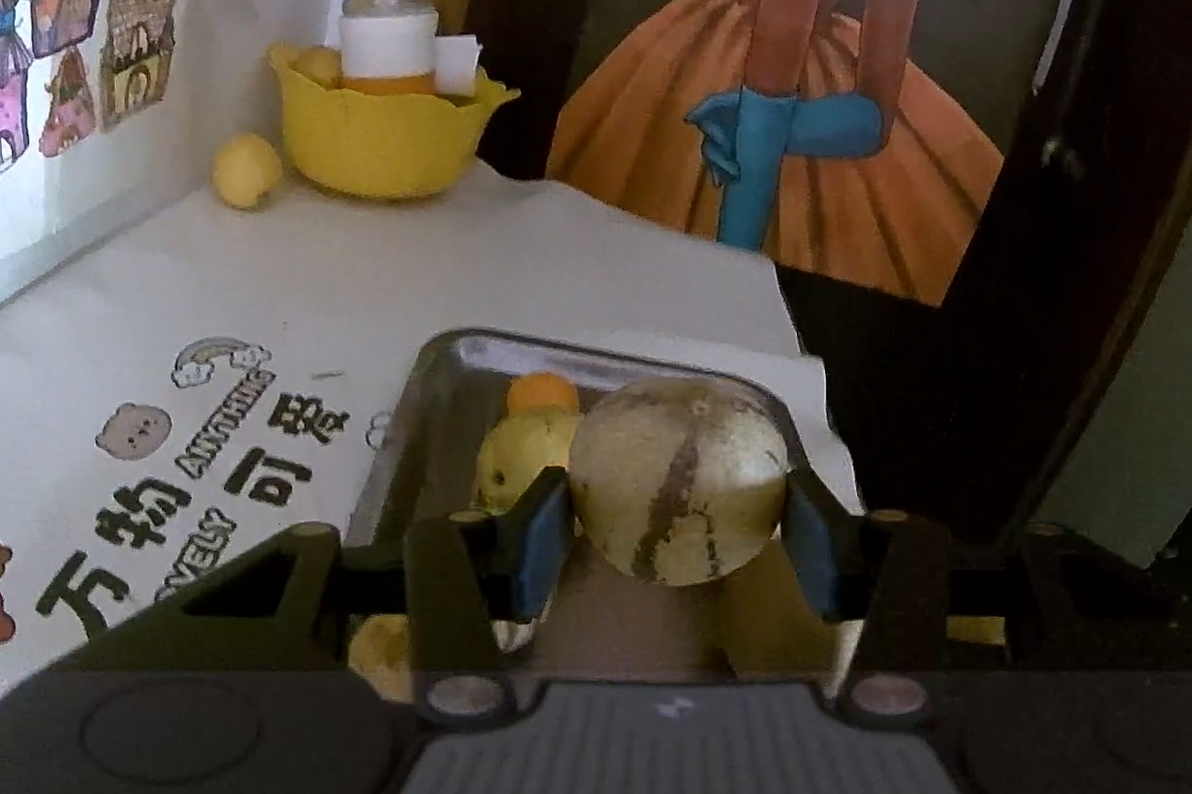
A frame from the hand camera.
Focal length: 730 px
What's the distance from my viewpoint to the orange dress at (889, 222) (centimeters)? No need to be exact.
96 centimeters
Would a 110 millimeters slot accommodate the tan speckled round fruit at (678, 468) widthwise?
yep
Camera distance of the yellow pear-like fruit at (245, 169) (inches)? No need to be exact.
18 inches
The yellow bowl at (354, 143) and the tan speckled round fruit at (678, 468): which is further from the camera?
the yellow bowl
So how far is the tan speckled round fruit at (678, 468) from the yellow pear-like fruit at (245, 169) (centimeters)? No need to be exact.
45 centimeters
